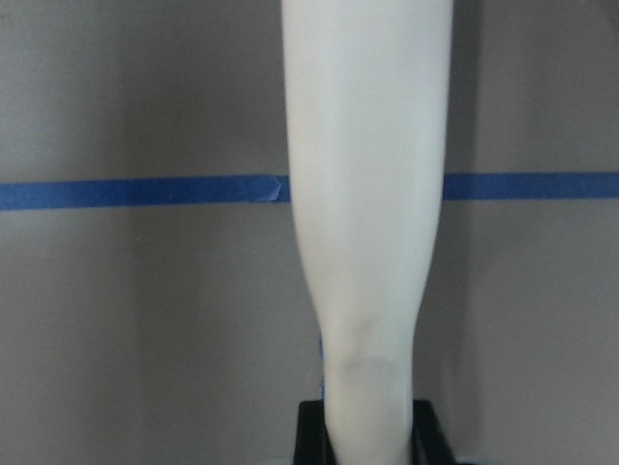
The camera is separated from point (45, 111) by 7.3 inches.
From where the picture was taken, point (207, 29) is about 7.0 inches away.
Looking through the camera, point (264, 50) is about 7.1 inches away.
A string stretched from point (302, 245) to point (45, 111) would measure 4.3 inches.
Of point (314, 432) and point (151, 84), the camera is closer to point (314, 432).
